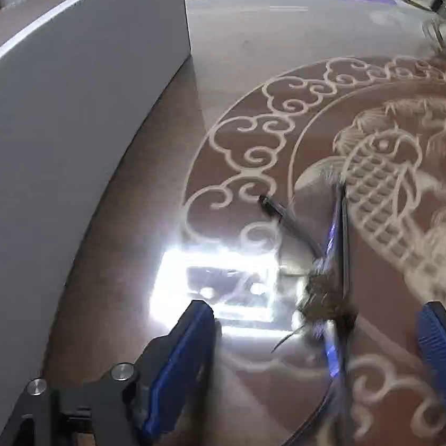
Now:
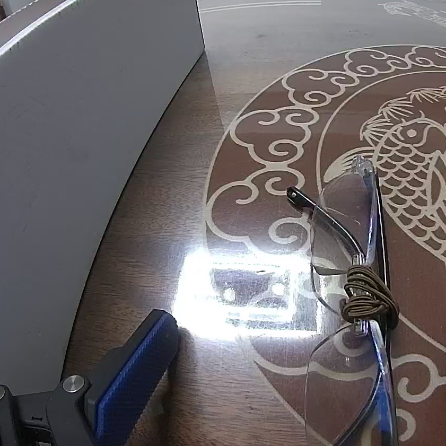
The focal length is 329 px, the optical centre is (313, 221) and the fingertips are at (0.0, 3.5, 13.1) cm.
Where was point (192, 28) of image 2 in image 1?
[179, 32]
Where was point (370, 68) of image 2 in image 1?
[349, 78]
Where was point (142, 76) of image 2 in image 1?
[128, 81]
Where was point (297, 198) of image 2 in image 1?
[268, 205]
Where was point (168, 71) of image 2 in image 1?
[154, 75]
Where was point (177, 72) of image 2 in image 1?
[163, 77]
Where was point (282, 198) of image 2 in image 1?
[254, 204]
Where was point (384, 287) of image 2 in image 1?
[344, 291]
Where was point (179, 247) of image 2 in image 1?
[156, 248]
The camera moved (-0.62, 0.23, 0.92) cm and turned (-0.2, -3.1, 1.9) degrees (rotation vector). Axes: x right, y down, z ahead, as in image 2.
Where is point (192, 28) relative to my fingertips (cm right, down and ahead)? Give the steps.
Same point in image 1: (179, 32)
Lens distortion: too large to triangulate
Depth by eye ≈ 22.1 cm
Right of the camera ≈ -9.8 cm
Down from the camera ≈ -15.7 cm
Offset = (right, down, depth) − fingertips = (-9.8, -15.7, 22.1) − (0.0, 3.5, 13.1) = (-9.8, -19.2, 9.0) cm
Is that point where the fingertips would close? no
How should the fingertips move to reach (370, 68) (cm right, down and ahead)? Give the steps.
Same point in image 1: (349, 78)
Lens distortion: too large to triangulate
Depth by eye ≈ 23.1 cm
Right of the camera ≈ 4.4 cm
Down from the camera ≈ -11.8 cm
Offset = (right, down, depth) − fingertips = (4.4, -11.8, 23.1) − (0.0, 3.5, 13.1) = (4.4, -15.3, 10.0) cm
Is that point where the fingertips would close? no
